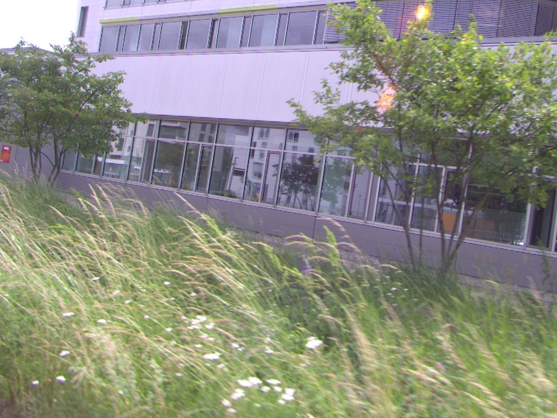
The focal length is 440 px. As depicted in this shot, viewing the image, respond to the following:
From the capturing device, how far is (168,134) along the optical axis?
18773mm

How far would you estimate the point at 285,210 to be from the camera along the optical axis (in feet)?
47.0

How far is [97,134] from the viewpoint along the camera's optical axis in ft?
33.0

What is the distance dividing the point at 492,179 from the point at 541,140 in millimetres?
1013

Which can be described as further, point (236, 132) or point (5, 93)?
point (236, 132)

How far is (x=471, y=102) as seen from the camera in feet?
16.9

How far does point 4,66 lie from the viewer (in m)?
9.24

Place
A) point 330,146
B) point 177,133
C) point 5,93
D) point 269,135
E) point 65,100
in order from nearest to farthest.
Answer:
point 330,146 → point 5,93 → point 65,100 → point 269,135 → point 177,133

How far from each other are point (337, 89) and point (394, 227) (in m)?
7.47

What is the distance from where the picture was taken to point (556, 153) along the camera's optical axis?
4.67 meters

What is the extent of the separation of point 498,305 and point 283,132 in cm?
1082

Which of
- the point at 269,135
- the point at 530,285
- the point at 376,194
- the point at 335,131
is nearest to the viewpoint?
the point at 335,131

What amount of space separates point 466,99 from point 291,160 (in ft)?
43.5

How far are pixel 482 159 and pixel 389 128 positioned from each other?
1.24 meters

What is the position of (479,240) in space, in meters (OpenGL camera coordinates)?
(5.26, -0.79, -10.95)

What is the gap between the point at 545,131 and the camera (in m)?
4.69

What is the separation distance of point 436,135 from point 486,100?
945 mm

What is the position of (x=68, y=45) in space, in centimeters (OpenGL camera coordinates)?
(-429, 325, -946)

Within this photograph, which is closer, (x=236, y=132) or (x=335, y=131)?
(x=335, y=131)

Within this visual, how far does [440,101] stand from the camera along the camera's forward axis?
14.8 ft

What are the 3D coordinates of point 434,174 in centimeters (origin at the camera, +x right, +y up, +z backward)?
(207, 44, -560)

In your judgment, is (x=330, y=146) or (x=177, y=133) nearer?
(x=330, y=146)

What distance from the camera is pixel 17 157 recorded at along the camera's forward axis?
2050 cm
